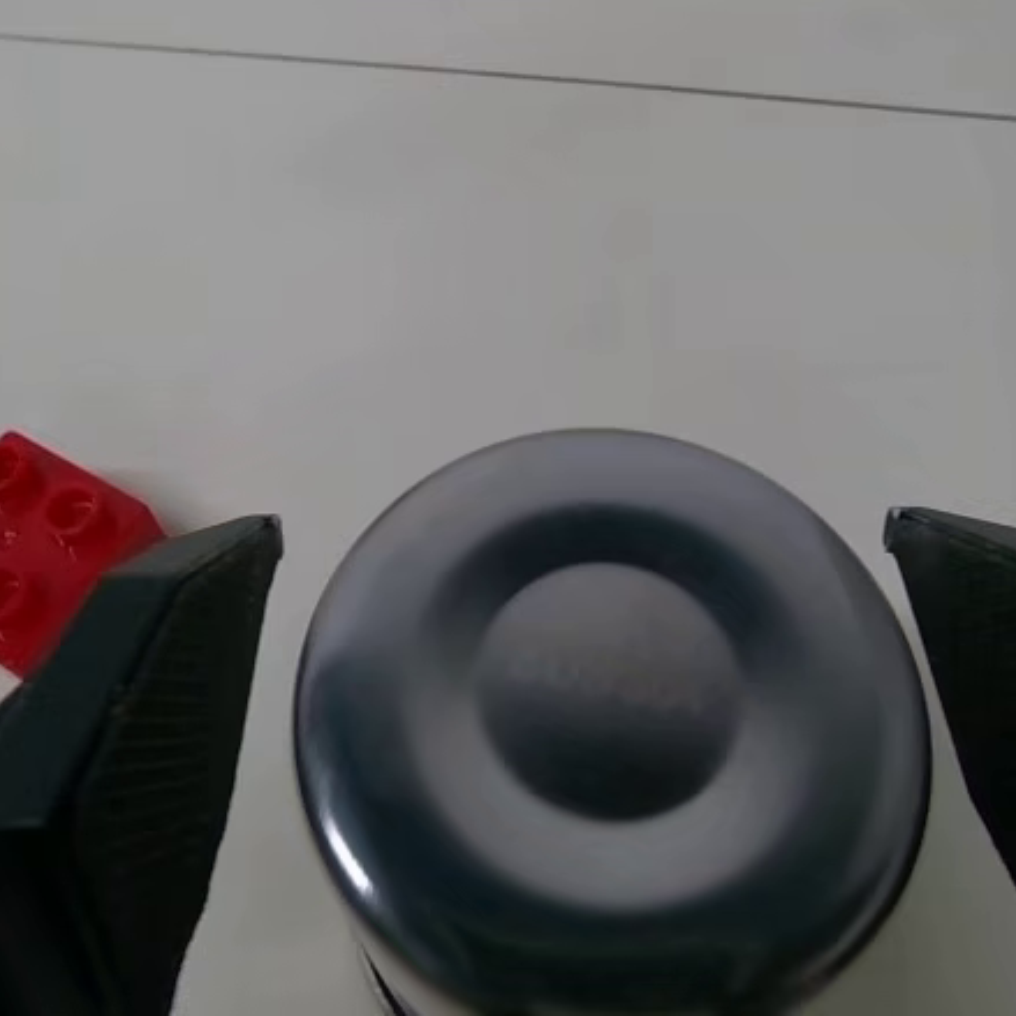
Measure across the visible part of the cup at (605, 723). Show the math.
Real span ≈ 5.5 cm
Endpoints: (295, 723), (926, 723)
Span in pixels = 926 − 295 = 631 px
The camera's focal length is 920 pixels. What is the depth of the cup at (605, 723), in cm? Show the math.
Distance from the camera = focal length × real span / span in pixels = 920 × 5.5 / 631 = 8.0 cm
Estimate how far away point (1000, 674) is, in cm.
7.6
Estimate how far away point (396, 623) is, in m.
0.08
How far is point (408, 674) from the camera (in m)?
0.08
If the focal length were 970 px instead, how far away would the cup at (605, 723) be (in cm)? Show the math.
Distance from the camera = focal length × real span / span in pixels = 970 × 5.5 / 631 = 8.5 cm
